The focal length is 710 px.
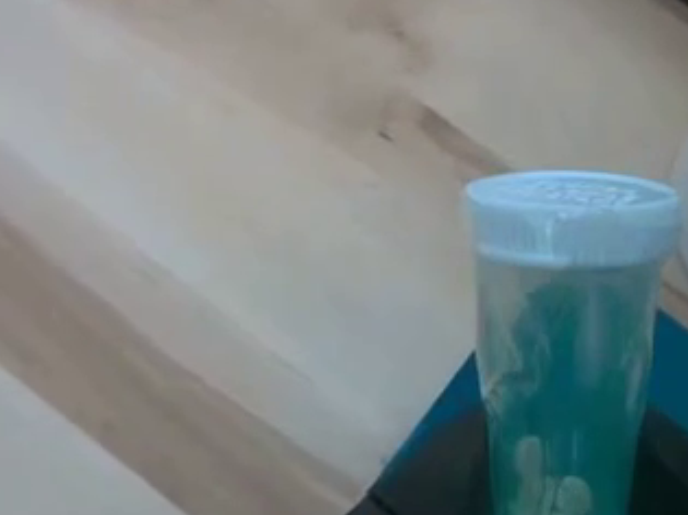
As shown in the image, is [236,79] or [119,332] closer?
[119,332]

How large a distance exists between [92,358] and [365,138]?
0.317 ft

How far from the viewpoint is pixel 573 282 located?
0.266 ft

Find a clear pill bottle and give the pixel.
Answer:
[562, 441]

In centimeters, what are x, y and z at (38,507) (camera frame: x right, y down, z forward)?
(-7.1, 6.0, 18.2)

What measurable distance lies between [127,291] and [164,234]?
0.018m

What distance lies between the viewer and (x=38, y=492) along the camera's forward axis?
18.4 centimetres

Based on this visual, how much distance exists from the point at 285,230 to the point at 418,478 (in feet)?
0.450

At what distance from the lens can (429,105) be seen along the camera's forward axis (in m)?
0.224

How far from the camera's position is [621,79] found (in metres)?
0.228

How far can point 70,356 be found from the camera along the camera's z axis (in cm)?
19.7

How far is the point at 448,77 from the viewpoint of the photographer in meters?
0.228

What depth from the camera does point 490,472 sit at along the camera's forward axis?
3.44 inches

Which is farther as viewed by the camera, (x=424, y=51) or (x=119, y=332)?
(x=424, y=51)

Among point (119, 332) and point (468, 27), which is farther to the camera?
point (468, 27)

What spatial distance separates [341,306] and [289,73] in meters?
0.077

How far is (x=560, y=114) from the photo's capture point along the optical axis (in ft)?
0.730

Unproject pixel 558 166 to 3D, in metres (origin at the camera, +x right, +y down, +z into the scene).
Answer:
(0.066, -0.029, 0.216)
